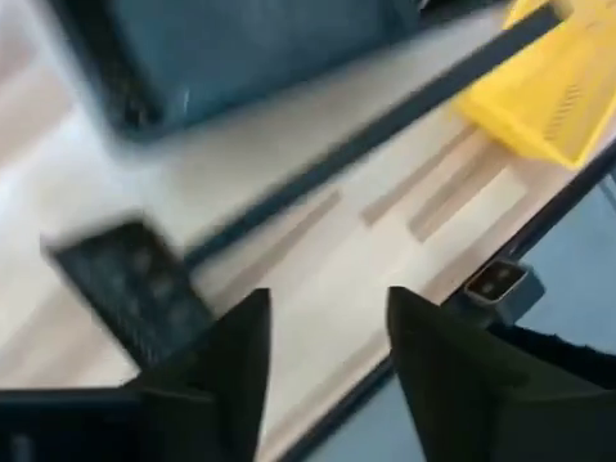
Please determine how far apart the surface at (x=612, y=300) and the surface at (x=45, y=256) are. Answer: 142.6 cm
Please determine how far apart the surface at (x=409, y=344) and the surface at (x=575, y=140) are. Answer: 33.6 cm
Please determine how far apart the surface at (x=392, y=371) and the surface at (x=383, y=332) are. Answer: 3.7 cm
